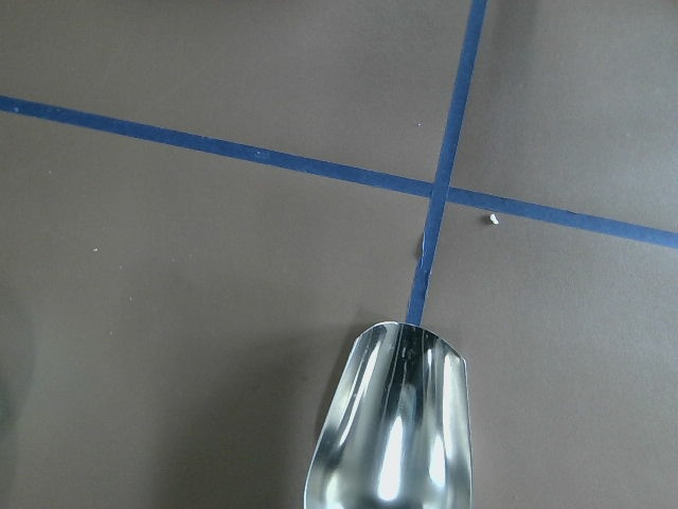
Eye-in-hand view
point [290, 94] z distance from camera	326 millimeters
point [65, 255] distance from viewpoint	324 millimeters
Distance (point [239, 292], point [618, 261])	250 millimeters
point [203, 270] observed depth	323 millimeters
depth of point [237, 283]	323 millimeters
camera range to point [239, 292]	323 millimeters
